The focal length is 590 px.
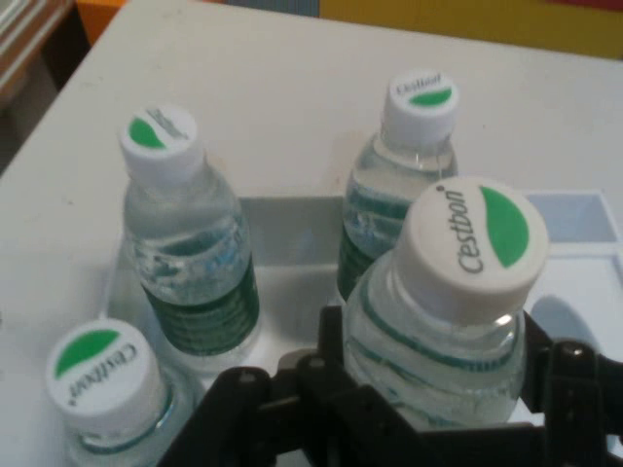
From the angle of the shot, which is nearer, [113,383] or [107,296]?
[113,383]

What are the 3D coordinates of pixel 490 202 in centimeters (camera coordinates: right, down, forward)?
(4.4, -0.7, 14.6)

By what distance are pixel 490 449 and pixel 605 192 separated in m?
0.429

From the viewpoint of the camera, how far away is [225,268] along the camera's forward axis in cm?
28.8

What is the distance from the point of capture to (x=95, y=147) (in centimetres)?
49.6

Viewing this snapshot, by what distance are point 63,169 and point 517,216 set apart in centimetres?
42.1

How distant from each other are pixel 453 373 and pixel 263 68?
465 millimetres

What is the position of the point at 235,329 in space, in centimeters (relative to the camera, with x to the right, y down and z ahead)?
(-4.4, 5.5, 33.4)

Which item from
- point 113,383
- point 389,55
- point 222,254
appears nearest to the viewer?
point 113,383

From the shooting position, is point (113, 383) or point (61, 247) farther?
point (61, 247)

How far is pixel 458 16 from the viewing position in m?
0.822

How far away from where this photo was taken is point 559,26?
0.814 metres

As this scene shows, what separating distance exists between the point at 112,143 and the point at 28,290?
0.488 feet

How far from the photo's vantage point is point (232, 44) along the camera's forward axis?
0.588 meters

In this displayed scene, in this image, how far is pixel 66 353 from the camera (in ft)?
0.591

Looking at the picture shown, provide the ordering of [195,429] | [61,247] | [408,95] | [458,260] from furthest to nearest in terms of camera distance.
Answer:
[61,247] → [408,95] → [458,260] → [195,429]

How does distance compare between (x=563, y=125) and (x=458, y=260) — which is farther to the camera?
(x=563, y=125)

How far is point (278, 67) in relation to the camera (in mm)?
568

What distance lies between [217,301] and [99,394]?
0.129 m

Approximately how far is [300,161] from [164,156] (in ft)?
0.875

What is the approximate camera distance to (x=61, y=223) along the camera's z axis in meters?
0.446

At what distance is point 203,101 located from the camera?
53.4 centimetres

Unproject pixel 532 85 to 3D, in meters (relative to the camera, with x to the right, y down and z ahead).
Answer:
(0.209, -0.140, 0.562)
